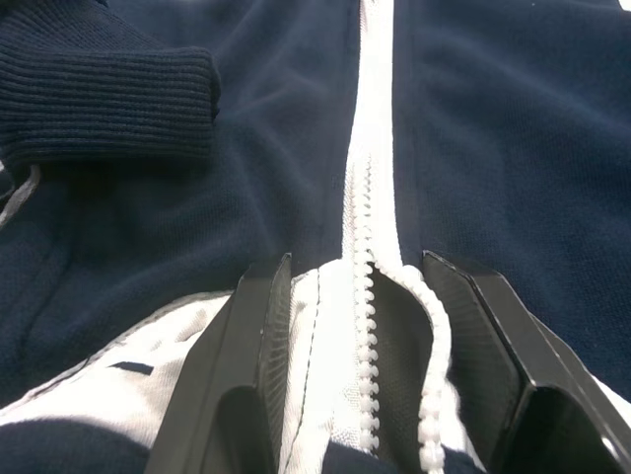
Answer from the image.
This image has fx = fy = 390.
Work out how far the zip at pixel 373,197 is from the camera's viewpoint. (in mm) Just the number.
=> 110
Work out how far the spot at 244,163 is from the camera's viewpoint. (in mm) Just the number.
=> 113
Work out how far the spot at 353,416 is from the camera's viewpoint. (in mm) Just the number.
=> 78
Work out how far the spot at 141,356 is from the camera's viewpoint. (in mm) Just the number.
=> 85
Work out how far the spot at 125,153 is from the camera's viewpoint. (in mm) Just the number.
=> 102
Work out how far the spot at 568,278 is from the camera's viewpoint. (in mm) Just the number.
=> 97
